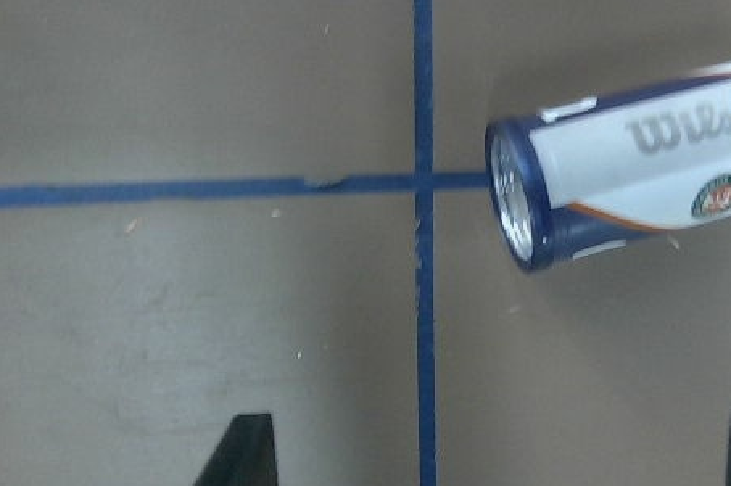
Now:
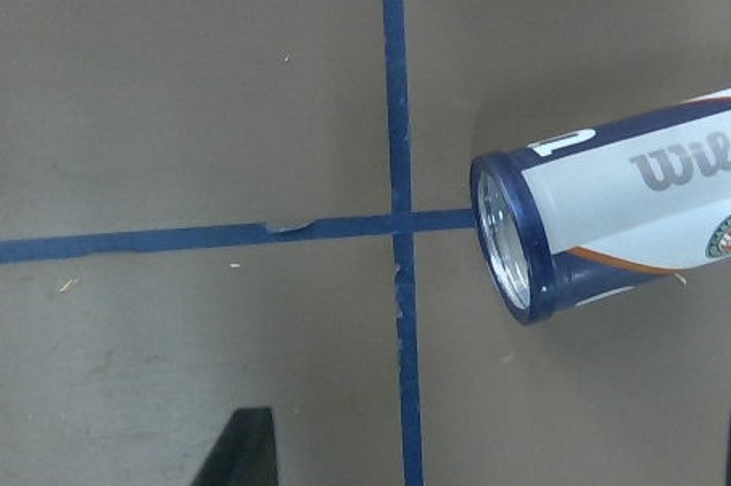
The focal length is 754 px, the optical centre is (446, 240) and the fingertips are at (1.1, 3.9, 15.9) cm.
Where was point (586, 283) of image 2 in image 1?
[582, 237]
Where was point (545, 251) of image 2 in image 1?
[545, 206]
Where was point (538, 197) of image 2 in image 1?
[542, 156]
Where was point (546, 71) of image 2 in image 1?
[557, 46]
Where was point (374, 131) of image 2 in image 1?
[401, 97]
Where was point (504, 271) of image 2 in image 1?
[512, 226]
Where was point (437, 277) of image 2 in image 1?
[453, 231]
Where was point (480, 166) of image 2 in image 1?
[494, 130]
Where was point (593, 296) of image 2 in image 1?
[588, 249]
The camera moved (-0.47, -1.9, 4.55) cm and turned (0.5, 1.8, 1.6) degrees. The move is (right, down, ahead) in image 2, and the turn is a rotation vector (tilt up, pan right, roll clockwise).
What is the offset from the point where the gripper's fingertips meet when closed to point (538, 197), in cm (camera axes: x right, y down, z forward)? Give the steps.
Same point in image 1: (542, 156)
Lens distortion: small
Corrected for the turn = (542, 156) rotated by (-0.5, -1.8, -1.6) degrees = (516, 161)
Shift in y = 161 − 197 = -36 px
Pixels from centre = 161 − 240 = -79 px
Depth = (focal length × move down − pixels from centre × move ahead) / shift = (754 × (-1.9) − (-79) × 4.55) / (-36) = (-1432.6 − (-359.45)) / (-36) = -1073.15 / (-36) = 29.8 cm
Right of the camera = (x − centre x) × depth / focal length = (538 − 446) × 29.8 / 754 = 3.6 cm
Down from the camera = (y − centre y) × depth / focal length = (197 − 240) × 29.8 / 754 = -1.7 cm
From the fingertips = (right, down, depth) − fingertips = (3.6, -1.7, 29.8) − (1.1, 3.9, 15.9) = (2.5, -5.6, 13.9) cm
Would the fingertips close on that exact spot? no
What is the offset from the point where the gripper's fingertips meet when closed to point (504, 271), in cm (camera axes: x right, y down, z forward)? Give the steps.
Same point in image 1: (512, 226)
Lens distortion: small
Corrected for the turn = (512, 226) rotated by (-0.5, -1.8, -1.6) degrees = (488, 231)
Shift in y = 231 − 271 = -40 px
Pixels from centre = 231 − 240 = -9 px
Depth = (focal length × move down − pixels from centre × move ahead) / shift = (754 × (-1.9) − (-9) × 4.55) / (-40) = (-1432.6 − (-40.95)) / (-40) = -1391.65 / (-40) = 34.8 cm
Right of the camera = (x − centre x) × depth / focal length = (504 − 446) × 34.8 / 754 = 2.7 cm
Down from the camera = (y − centre y) × depth / focal length = (271 − 240) × 34.8 / 754 = 1.4 cm
From the fingertips = (right, down, depth) − fingertips = (2.7, 1.4, 34.8) − (1.1, 3.9, 15.9) = (1.6, -2.5, 18.9) cm
Would the fingertips close on that exact spot? no
